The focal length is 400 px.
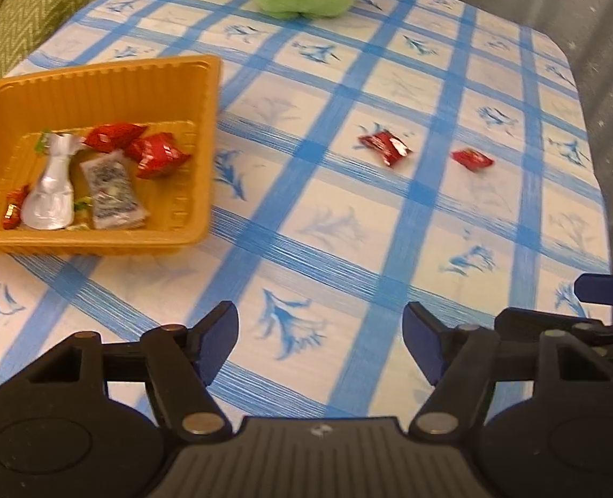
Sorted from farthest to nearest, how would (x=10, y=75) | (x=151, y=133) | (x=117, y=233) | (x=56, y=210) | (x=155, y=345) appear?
(x=10, y=75), (x=151, y=133), (x=56, y=210), (x=117, y=233), (x=155, y=345)

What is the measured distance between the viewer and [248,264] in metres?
0.315

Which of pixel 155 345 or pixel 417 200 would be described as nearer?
pixel 155 345

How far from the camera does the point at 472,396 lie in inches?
2.70

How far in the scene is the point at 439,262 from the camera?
33.0cm

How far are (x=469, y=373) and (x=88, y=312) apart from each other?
0.950ft

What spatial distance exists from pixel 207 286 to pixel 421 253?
0.591 feet

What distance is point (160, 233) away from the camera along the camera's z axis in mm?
248

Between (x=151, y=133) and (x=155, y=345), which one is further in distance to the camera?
(x=151, y=133)

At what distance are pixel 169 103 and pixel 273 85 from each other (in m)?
0.126

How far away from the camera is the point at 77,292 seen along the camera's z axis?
11.25 inches

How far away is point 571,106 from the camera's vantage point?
1.577 feet

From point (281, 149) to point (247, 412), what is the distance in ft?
0.806

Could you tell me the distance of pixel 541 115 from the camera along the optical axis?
45.6 centimetres

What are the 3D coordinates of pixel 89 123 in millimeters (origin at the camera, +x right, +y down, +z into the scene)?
(-238, -131, 372)

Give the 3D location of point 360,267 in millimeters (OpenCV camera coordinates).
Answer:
(44, 15, 323)

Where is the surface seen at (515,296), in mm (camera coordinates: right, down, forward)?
(184, 45, 317)

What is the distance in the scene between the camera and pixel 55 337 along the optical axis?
0.866 ft

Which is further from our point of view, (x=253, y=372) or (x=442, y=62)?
(x=442, y=62)

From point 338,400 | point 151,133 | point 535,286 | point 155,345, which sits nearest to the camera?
point 155,345

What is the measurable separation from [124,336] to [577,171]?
51.6 centimetres

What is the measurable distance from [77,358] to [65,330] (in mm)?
232

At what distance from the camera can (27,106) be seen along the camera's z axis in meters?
0.342
